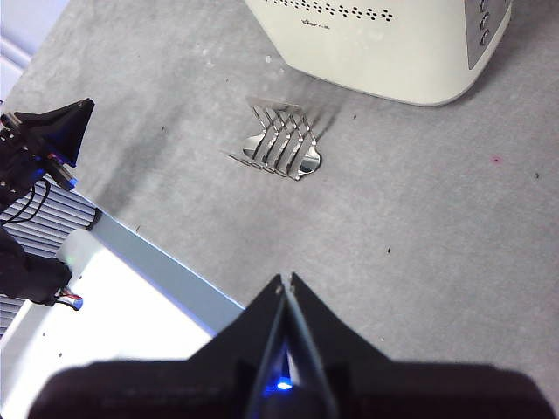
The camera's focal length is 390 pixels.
How close are the fingertips to the toaster, distance-wise (mm)?
=> I estimate 282 millimeters.
Could you estimate how far the rack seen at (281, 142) is from the fingertips of the gripper (mm)?
=> I estimate 391 millimeters.
